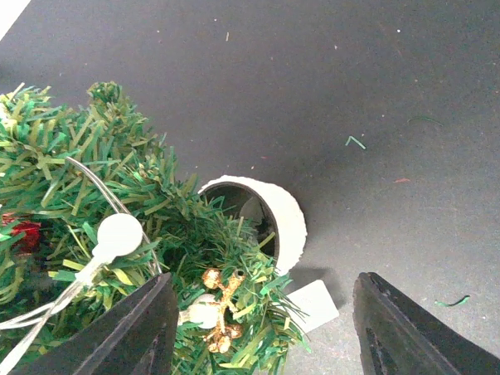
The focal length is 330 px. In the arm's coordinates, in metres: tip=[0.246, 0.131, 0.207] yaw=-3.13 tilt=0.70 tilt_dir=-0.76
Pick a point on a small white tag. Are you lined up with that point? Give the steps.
Small white tag: pixel (313, 299)
Spot straight below the gripper: (392, 219)
Error right in the picture ≈ -0.065 m
Error up in the picture ≈ -0.075 m
Picture right, in the arm's axes = (cos(yaw), sin(yaw)) = (cos(-3.13), sin(-3.13)) = (-1.000, -0.012)
Picture up, in the arm's axes = (-sin(yaw), cos(yaw)) = (0.012, -1.000)
Move = error right × picture right + error up × picture up = -0.065 × (-1.000, -0.012) + (-0.075) × (0.012, -1.000) = (0.064, 0.076) m
Target = tip + move = (0.246, 0.131) + (0.064, 0.076) = (0.310, 0.207) m
Length of the move = √(0.064² + 0.076²) = 0.099 m
Lined up (within 0.02 m)? 0.099 ≥ 0.02, so no
